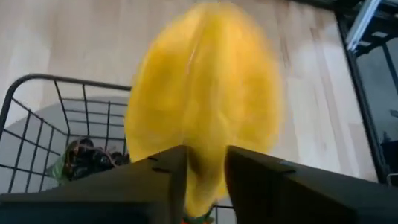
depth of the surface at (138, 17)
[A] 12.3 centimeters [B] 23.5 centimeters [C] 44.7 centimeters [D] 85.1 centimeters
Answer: [C]
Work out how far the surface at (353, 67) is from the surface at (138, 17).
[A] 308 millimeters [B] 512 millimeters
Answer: [B]
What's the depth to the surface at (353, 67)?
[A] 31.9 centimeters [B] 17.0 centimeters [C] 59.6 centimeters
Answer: [C]
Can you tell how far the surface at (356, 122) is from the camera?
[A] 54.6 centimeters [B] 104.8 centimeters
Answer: [A]
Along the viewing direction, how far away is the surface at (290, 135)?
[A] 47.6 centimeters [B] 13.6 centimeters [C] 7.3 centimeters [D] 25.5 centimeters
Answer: [A]
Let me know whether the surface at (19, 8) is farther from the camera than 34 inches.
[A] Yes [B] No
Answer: [B]
